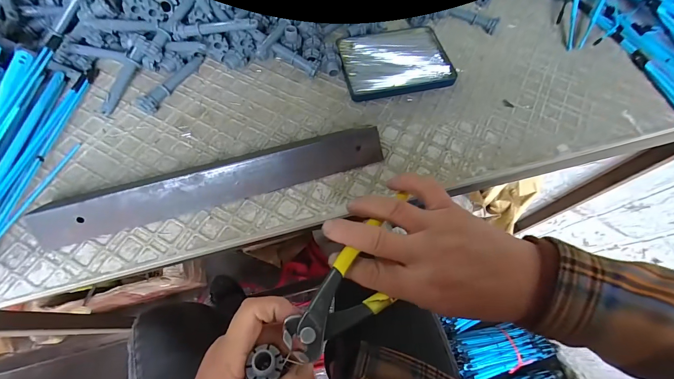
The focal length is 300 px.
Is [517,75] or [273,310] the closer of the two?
[273,310]

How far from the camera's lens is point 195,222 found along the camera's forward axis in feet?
0.911

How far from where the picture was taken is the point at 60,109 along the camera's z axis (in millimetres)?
312

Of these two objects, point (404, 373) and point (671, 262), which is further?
point (671, 262)

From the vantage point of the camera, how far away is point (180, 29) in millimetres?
328

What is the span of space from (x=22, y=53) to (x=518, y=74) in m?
0.540

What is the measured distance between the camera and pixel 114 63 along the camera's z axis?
1.156 ft

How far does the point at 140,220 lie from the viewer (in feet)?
0.895

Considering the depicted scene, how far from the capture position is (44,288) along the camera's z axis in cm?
24.9

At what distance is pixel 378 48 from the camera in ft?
1.218

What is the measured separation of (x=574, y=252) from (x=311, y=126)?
253mm

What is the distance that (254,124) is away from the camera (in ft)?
1.067

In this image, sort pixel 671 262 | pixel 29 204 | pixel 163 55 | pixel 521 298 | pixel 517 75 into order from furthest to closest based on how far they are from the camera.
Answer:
1. pixel 671 262
2. pixel 517 75
3. pixel 163 55
4. pixel 29 204
5. pixel 521 298

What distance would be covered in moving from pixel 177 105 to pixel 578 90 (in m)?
0.468

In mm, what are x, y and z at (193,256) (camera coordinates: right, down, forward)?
(-129, 60, 266)

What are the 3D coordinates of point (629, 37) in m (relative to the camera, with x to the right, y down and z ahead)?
(0.381, -0.199, 0.387)

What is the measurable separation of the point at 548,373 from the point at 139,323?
1.040 meters

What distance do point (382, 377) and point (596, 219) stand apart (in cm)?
67.0

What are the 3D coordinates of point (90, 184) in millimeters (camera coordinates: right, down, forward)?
(-239, -5, 288)

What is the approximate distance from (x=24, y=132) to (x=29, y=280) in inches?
5.63

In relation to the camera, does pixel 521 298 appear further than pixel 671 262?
No

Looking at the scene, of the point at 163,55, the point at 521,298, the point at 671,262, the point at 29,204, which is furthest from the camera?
the point at 671,262

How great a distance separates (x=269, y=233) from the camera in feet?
0.906
